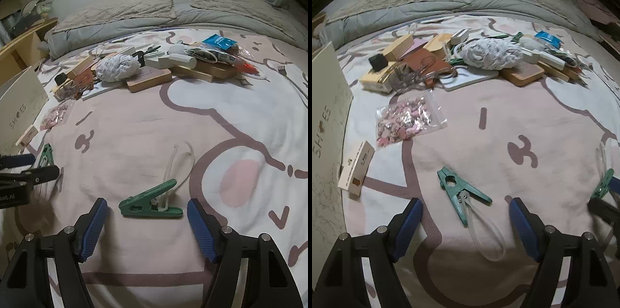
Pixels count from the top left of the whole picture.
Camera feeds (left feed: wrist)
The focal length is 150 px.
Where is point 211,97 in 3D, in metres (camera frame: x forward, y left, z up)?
(0.180, -0.078, 0.077)

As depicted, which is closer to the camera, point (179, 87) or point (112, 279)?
point (112, 279)

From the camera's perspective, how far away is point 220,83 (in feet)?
0.647

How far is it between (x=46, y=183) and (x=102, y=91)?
0.178 meters

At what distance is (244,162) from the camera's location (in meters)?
0.123

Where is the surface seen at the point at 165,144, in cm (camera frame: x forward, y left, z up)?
(14.8, -1.2, 1.0)

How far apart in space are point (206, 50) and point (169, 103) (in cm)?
11.0

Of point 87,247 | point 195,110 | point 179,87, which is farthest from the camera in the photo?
point 179,87

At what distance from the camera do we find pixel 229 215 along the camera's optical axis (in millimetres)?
102

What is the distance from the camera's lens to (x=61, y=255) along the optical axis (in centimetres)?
4.8

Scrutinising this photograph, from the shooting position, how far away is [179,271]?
0.084 meters

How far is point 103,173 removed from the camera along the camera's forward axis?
141 millimetres

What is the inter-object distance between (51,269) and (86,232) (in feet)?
0.336

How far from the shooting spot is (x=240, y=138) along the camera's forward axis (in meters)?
0.137

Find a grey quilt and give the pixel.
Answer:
[146, 14]

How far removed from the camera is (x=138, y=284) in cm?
7.9

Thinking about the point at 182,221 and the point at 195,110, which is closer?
the point at 182,221

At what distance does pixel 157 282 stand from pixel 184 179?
0.092 metres
